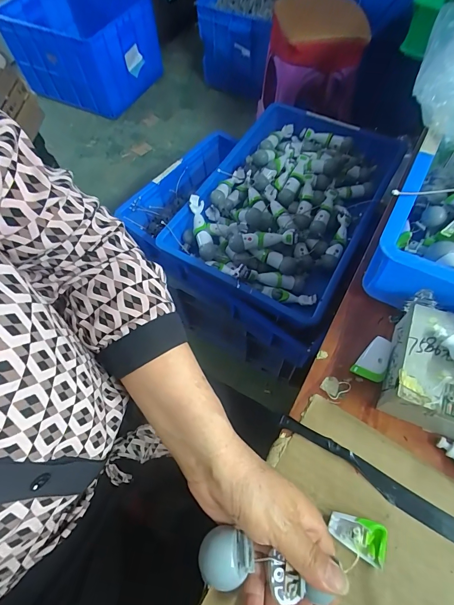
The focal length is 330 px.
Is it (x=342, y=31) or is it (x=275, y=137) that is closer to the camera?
(x=275, y=137)

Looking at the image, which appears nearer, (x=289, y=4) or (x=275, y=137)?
(x=275, y=137)

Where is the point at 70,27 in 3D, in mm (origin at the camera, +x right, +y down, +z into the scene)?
(-826, -1455, 1758)

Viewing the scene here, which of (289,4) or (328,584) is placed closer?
(328,584)

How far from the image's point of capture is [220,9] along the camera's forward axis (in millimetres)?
1492

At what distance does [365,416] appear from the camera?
12.18 inches

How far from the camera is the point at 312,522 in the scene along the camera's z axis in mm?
238

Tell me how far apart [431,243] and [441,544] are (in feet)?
0.922

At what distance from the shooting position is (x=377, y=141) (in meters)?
0.828

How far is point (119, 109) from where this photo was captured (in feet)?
5.447

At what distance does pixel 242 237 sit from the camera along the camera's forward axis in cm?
68.3

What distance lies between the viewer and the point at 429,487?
272 mm

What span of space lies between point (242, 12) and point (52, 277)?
1732 mm

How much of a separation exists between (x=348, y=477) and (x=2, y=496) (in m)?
0.250

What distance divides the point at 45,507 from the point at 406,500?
269mm

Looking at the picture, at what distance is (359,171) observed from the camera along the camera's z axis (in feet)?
2.777

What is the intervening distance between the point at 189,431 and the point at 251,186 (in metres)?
0.640

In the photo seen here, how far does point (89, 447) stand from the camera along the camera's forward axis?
23.0 cm

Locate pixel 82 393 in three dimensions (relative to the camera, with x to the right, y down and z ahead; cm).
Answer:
(-9.6, 6.1, 22.1)

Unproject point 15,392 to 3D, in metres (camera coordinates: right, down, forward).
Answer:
(-0.105, 0.045, 0.165)

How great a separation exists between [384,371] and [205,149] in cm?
85.5

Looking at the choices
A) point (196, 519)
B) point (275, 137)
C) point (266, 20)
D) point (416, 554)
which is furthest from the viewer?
point (266, 20)

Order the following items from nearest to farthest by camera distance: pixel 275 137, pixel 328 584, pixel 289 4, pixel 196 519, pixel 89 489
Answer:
1. pixel 328 584
2. pixel 89 489
3. pixel 196 519
4. pixel 275 137
5. pixel 289 4
